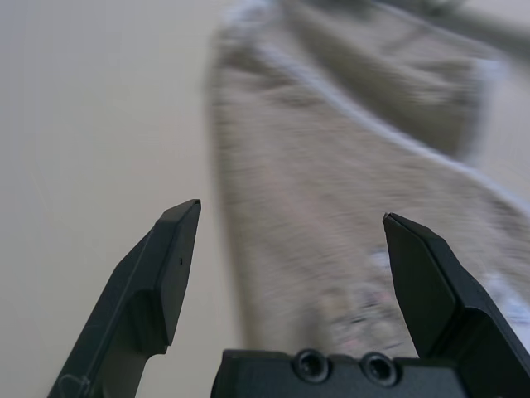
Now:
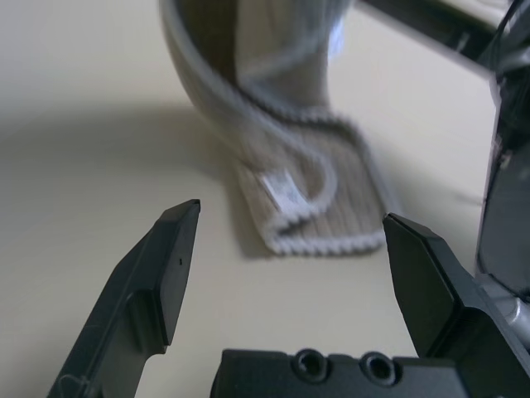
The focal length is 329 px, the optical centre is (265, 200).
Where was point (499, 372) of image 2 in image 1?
on the gripper
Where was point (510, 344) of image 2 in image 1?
on the gripper
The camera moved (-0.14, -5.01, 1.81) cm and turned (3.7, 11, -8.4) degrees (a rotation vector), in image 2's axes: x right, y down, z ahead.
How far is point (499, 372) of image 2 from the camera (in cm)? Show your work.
In image 1: it moves with the camera, so can't triangulate
Depth ≈ 7.2 cm
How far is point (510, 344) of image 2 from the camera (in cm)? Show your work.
In image 1: it moves with the camera, so can't triangulate
Depth ≈ 7.0 cm
